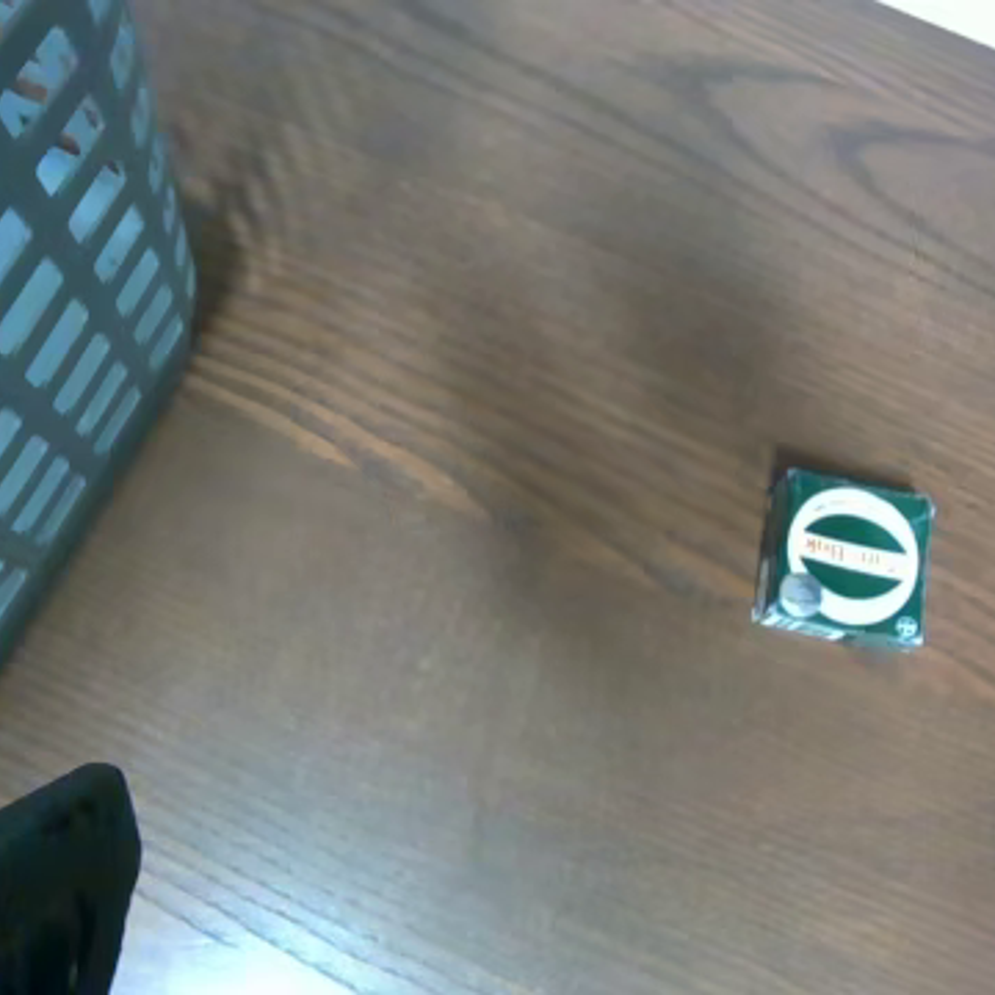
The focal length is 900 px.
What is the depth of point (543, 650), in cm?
36.6
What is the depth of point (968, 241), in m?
0.45
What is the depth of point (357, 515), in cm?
37.3
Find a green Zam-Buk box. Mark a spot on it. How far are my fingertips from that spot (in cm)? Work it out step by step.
Where the fingertips would meet: at (552, 817), depth ≈ 9.5 cm
Green Zam-Buk box: at (847, 529), depth ≈ 36.6 cm
Forward = object depth − fingertip depth = 36.6 − 9.5 = 27.1 cm
Right of the fingertips ≈ 11.7 cm
Down from the fingertips ≈ -2.2 cm
Straight-line distance = √(forward² + right² + down²) = √(27.1² + 11.7² + (-2.2)²) = 29.6 cm
